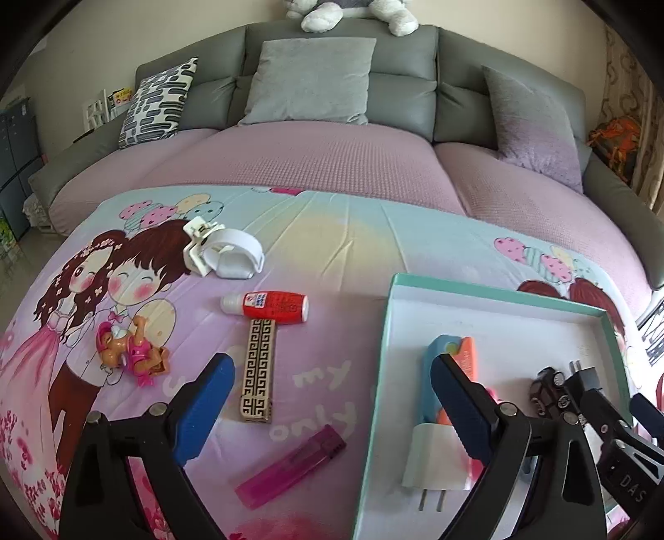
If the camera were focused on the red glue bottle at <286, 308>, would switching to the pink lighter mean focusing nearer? yes
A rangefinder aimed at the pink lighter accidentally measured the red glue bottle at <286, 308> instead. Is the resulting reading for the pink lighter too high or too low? too high
